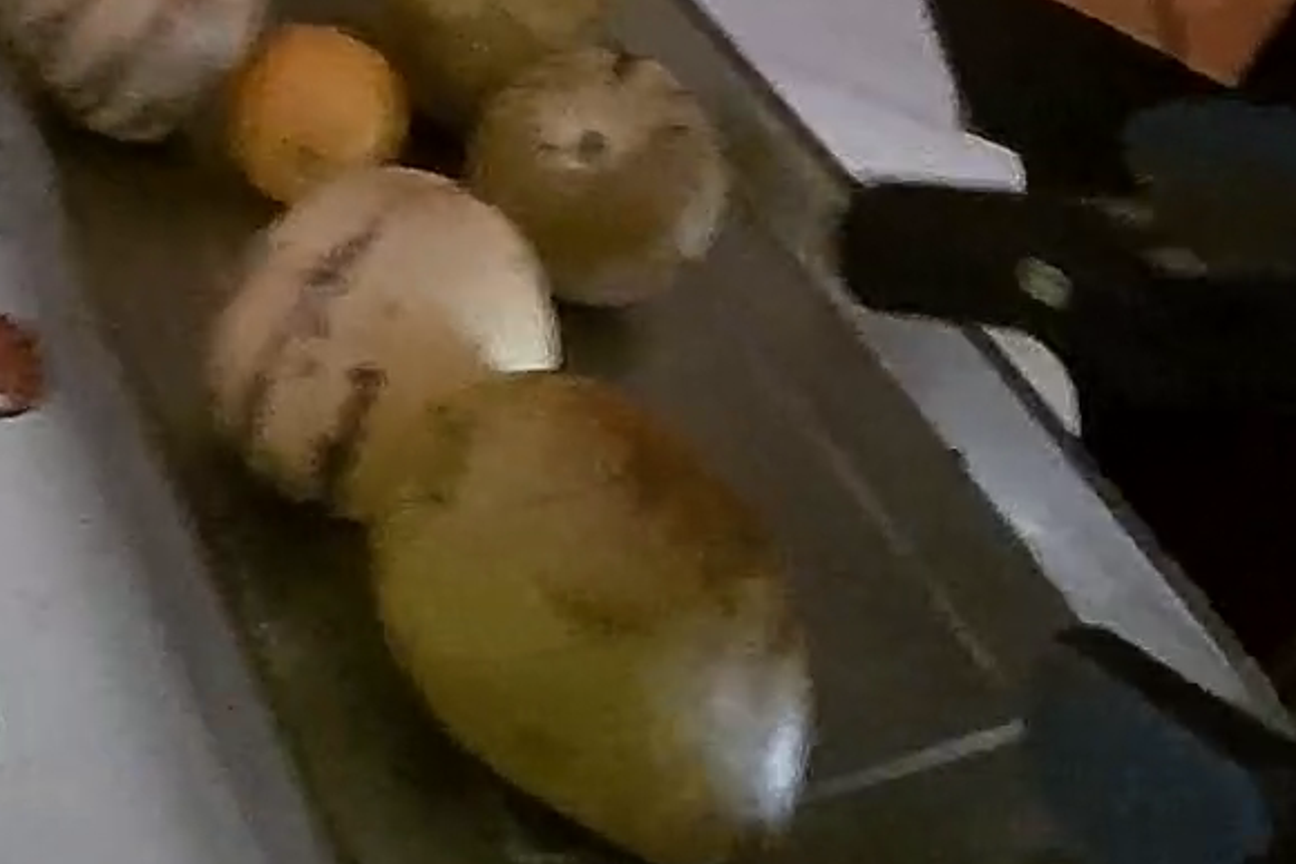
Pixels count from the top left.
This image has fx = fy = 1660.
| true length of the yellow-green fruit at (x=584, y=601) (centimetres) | 7.2 |
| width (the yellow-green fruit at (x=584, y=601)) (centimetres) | 4.8 |
